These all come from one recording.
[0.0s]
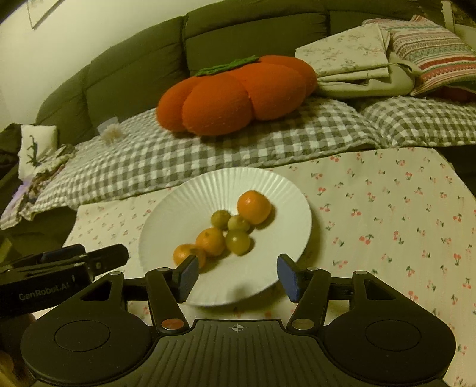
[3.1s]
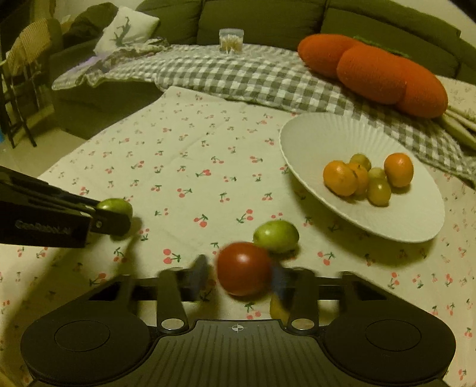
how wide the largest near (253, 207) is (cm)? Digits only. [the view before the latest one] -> 4.1
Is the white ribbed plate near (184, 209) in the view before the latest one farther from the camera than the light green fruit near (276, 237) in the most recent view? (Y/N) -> Y
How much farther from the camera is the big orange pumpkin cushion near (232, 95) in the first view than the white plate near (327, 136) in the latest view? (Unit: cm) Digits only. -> 7.8
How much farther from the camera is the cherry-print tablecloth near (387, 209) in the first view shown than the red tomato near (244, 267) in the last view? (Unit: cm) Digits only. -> 13.5
